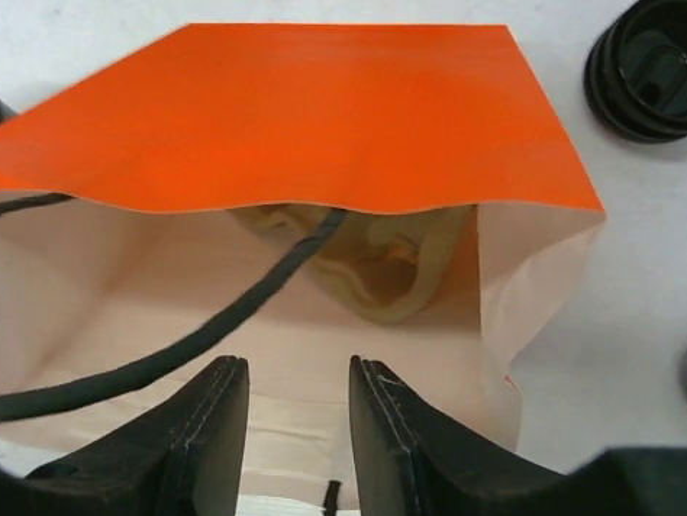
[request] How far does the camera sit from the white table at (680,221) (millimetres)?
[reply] Estimated at 392 mm.
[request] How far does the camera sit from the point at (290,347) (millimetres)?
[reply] Estimated at 365 mm.
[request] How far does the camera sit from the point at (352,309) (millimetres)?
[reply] Estimated at 366 mm.
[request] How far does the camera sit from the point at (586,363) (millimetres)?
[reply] Estimated at 385 mm.
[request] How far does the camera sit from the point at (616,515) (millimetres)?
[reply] Estimated at 35 mm.
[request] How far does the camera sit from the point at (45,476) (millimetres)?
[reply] Estimated at 68 mm.
